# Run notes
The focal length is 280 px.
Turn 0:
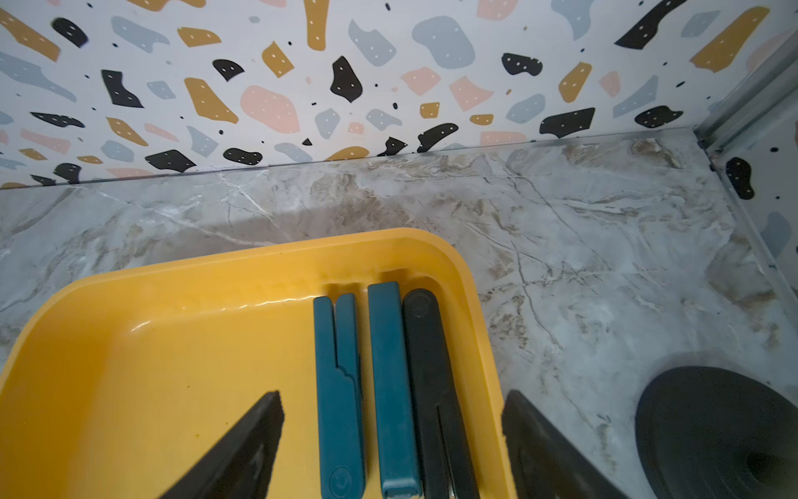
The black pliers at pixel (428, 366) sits 12.9 cm from the gripper's fingertips.
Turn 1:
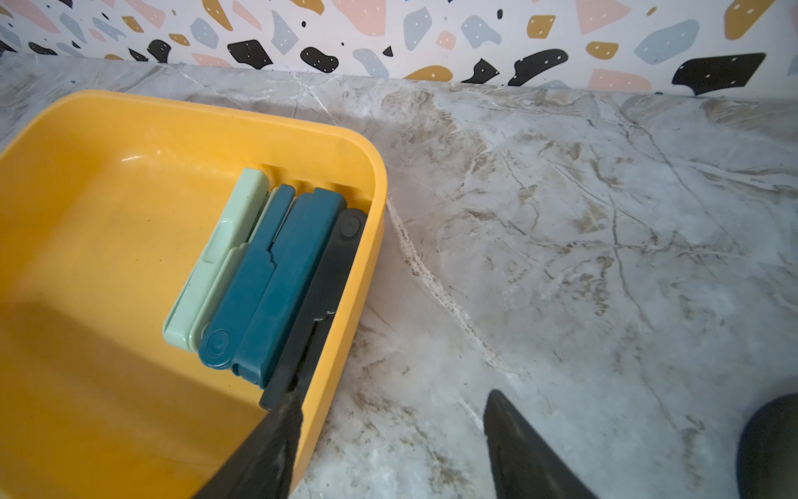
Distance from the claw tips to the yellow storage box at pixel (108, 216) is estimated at 34.6 cm.
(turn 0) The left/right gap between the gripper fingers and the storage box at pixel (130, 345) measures 26.3 cm left.
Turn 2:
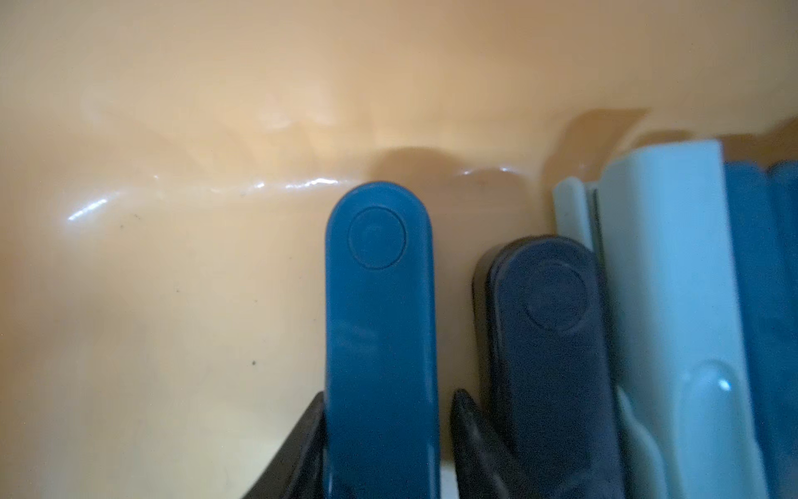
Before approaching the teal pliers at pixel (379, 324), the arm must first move 0.4 cm left and 3.8 cm up.
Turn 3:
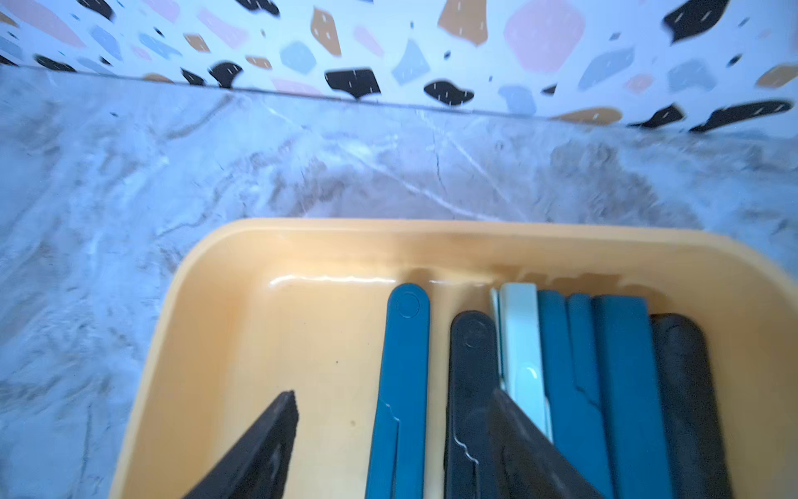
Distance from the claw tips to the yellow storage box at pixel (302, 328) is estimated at 15.0 cm.
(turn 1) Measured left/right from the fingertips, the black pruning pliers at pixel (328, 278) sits 4.8 cm left.
